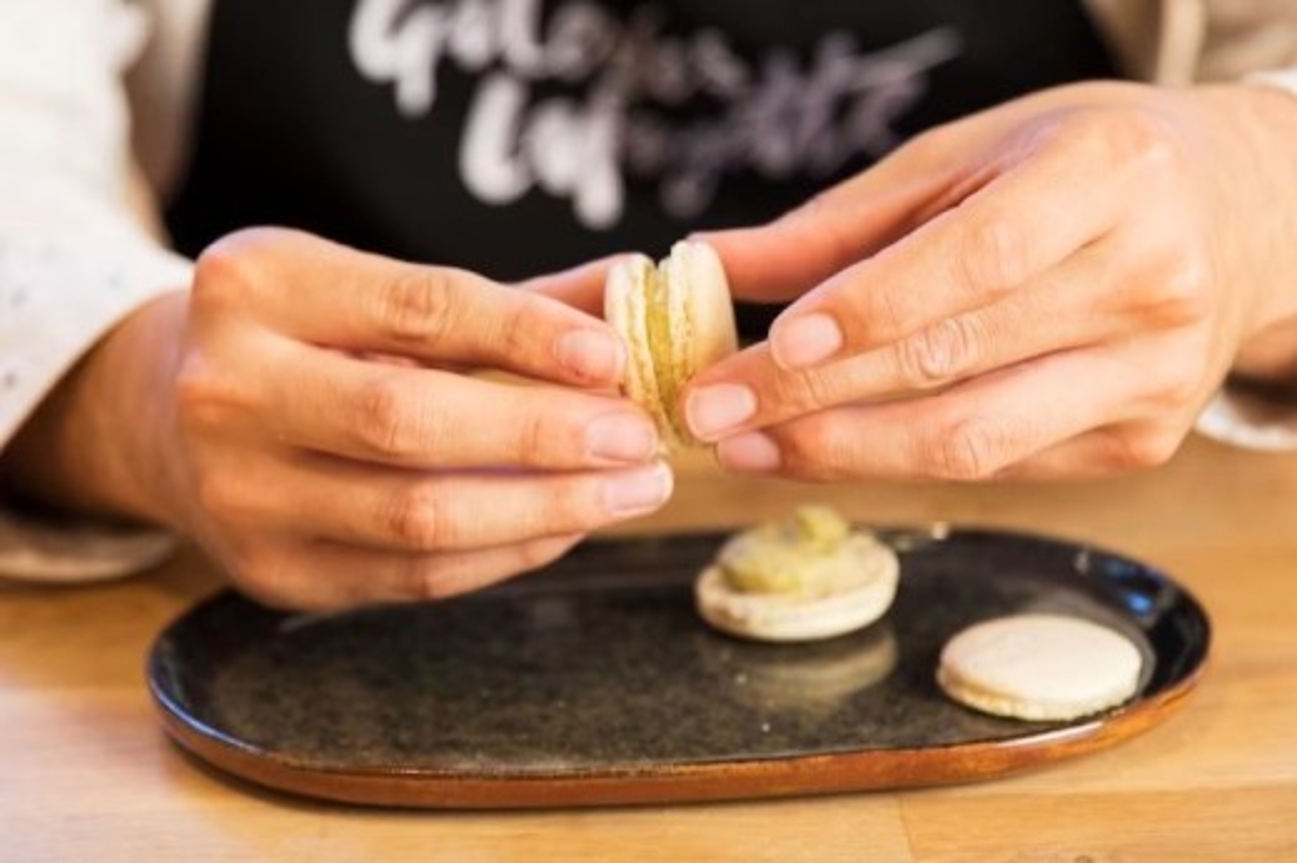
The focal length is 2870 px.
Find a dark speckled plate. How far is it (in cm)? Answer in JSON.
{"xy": [649, 682], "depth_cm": 68.1}
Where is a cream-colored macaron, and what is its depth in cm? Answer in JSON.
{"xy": [669, 327], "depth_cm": 66.6}
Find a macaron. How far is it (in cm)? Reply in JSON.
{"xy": [1041, 667], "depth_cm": 65.5}
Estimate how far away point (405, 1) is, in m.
0.896
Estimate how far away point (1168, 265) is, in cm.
65.2
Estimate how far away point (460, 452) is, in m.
0.650
